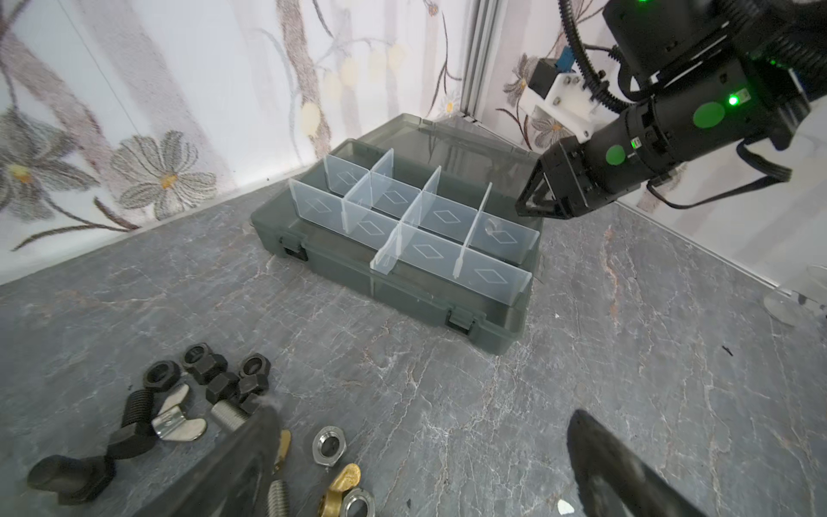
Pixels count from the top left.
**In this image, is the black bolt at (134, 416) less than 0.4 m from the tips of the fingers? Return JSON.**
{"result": true}

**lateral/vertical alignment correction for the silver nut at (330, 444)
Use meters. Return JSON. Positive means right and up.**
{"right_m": -0.071, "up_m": -0.138}

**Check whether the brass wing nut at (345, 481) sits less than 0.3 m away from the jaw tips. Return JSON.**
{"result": true}

